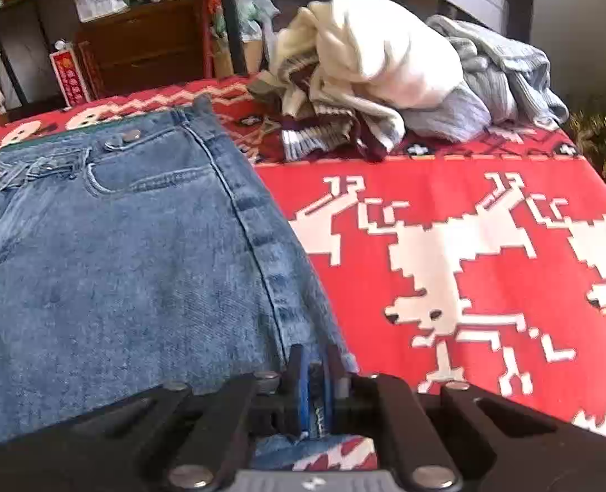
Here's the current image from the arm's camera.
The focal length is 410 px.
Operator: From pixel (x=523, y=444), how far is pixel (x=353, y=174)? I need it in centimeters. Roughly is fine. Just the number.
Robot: 24
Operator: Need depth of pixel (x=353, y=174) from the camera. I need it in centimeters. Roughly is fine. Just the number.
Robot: 28
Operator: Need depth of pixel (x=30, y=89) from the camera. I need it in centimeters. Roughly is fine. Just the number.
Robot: 176
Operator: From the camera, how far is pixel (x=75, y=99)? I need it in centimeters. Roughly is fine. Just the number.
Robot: 162
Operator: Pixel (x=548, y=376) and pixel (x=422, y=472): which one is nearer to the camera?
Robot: pixel (x=422, y=472)
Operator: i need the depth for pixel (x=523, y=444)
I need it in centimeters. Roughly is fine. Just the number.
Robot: 6
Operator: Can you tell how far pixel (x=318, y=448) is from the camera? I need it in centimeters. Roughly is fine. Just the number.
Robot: 15
